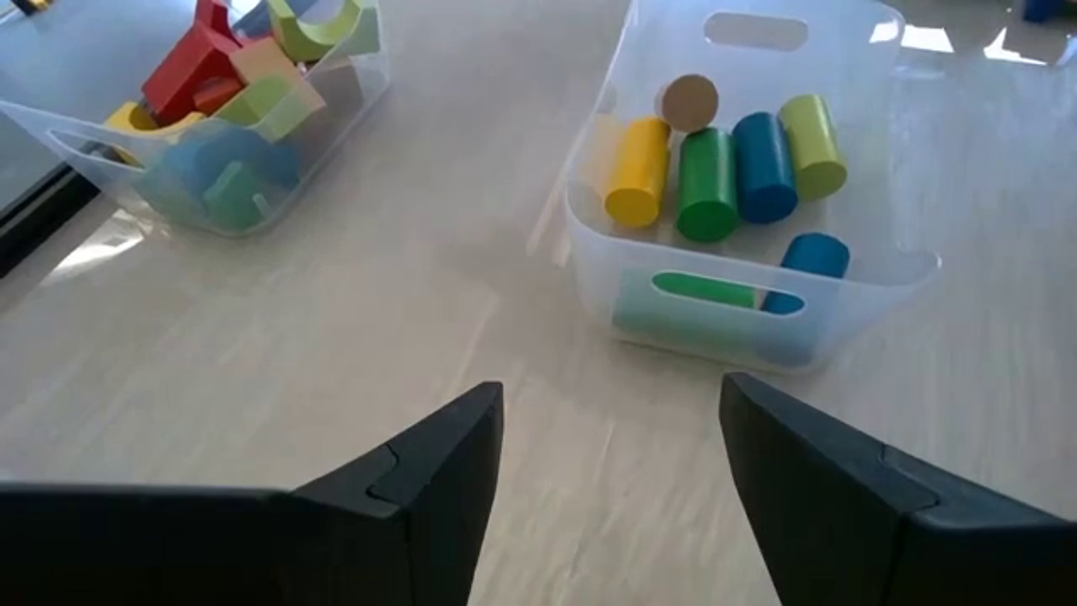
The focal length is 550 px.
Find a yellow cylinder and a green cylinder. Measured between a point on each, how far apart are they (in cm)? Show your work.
Yellow cylinder: pixel (636, 179), depth ≈ 28.6 cm
Green cylinder: pixel (709, 219), depth ≈ 27.9 cm
Offset across the image ≈ 4.2 cm
Depth offset = 28.6 - 27.9 = 0.7 cm
Straight-line distance = √(offset across the image² + depth offset²) = √(4.2² + 0.7²) = 4.3 cm
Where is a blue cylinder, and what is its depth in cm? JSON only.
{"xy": [764, 160], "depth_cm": 28.7}
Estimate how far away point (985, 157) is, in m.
0.33
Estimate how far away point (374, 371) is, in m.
0.27
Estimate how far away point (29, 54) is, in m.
0.43
